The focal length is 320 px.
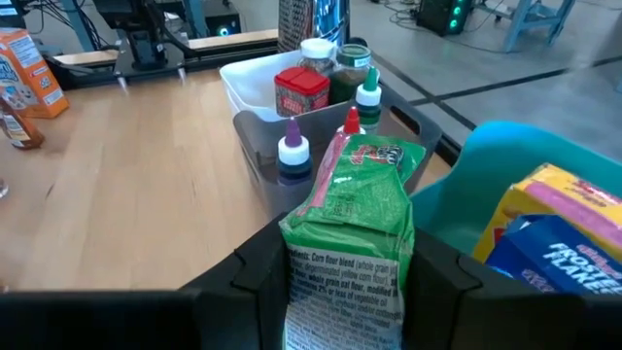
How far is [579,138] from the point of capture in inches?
73.82

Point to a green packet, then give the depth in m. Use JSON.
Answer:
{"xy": [355, 210], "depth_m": 0.086}

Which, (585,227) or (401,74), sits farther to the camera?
(401,74)

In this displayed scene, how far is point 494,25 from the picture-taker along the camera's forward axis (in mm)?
3389

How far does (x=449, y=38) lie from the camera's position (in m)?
3.183

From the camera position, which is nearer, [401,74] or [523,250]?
[523,250]

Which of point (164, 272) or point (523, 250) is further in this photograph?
point (164, 272)

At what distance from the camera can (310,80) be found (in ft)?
1.307

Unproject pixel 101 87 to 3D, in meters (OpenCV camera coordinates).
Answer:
(-0.382, -0.156, 0.575)

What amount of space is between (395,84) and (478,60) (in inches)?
36.90

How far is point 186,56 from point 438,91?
2.124 meters

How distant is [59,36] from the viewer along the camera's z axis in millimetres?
2104

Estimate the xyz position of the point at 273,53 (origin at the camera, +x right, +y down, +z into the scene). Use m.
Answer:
(-0.075, -0.250, 0.663)

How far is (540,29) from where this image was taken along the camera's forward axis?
3248mm

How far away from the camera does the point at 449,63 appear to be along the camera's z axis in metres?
2.714

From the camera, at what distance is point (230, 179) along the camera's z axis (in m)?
0.391

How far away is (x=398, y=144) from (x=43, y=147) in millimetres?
527

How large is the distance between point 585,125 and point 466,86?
2.575ft
